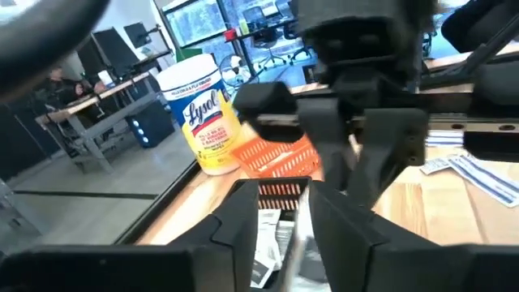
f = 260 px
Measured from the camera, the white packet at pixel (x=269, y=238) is 31.6 cm away.
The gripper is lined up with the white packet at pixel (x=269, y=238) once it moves 0.1 cm left and 15.4 cm down.
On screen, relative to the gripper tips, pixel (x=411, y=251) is lower.
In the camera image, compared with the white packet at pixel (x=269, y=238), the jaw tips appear higher.
